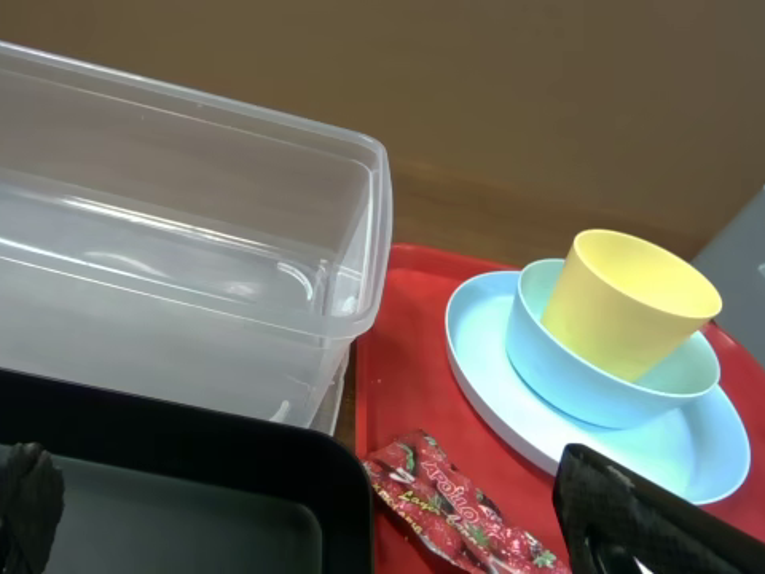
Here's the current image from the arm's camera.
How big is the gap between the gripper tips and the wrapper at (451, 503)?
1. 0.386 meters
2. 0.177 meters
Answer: 2
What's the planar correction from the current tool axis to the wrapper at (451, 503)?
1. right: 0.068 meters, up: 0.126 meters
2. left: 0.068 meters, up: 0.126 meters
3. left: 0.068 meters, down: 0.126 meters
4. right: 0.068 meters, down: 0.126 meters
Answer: 4
